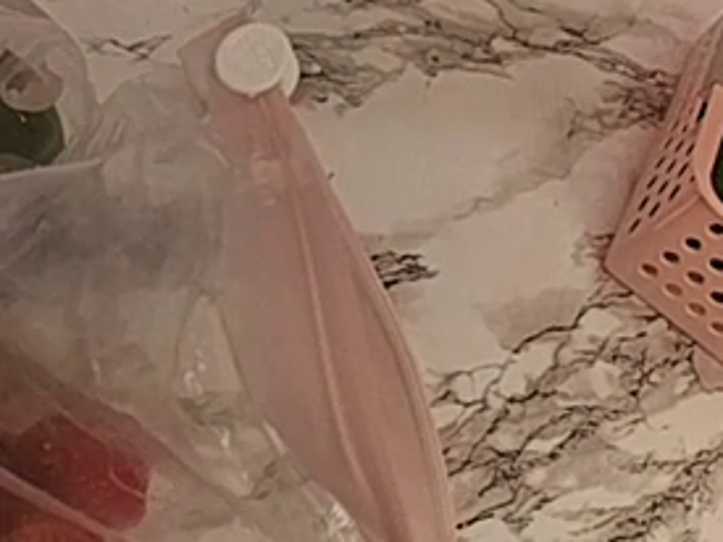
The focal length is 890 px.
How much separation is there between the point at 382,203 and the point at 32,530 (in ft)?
0.68

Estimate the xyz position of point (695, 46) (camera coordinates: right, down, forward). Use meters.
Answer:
(0.193, -0.128, 0.477)

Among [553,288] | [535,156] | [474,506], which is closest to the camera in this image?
[474,506]

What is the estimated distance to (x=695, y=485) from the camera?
1.220ft

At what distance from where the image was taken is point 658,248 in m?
0.36

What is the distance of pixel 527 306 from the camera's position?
0.38m

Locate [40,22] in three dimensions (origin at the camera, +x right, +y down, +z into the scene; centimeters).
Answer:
(-13.0, -9.7, 33.0)

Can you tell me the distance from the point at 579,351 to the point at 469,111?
0.397ft

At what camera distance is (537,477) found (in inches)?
13.60

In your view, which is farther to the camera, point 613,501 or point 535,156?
point 535,156

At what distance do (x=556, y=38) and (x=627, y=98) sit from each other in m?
0.05

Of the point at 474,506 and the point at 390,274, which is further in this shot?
the point at 390,274

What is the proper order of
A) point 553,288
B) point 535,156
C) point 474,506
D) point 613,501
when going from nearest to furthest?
1. point 474,506
2. point 613,501
3. point 553,288
4. point 535,156

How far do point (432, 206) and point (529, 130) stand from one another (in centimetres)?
7.5

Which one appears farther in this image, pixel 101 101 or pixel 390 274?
pixel 390 274

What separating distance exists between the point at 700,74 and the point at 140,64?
10.51 inches

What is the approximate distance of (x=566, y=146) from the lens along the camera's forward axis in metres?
0.42

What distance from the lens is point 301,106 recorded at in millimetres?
370

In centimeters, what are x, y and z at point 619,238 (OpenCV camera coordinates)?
(11.7, -1.4, 39.3)

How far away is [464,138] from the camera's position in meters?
0.40

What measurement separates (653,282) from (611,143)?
3.49 inches

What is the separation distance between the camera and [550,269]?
0.39m

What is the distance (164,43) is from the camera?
35.5cm
